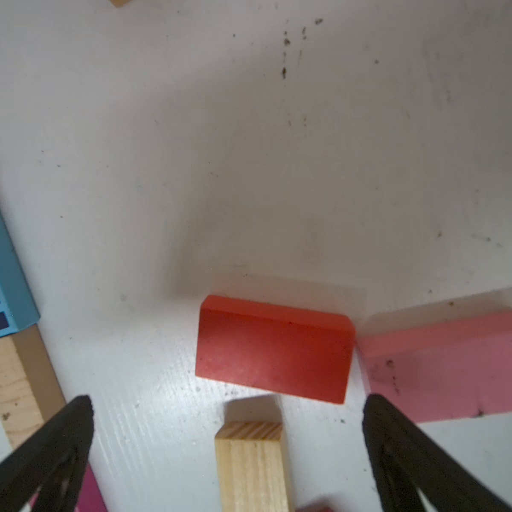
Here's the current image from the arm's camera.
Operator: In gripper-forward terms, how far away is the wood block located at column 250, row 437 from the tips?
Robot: 2 centimeters
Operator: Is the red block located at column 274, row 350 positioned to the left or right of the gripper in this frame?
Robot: right
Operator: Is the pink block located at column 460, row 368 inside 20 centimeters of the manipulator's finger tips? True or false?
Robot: true
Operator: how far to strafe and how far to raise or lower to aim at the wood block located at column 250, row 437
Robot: right 1 centimeter, down 4 centimeters
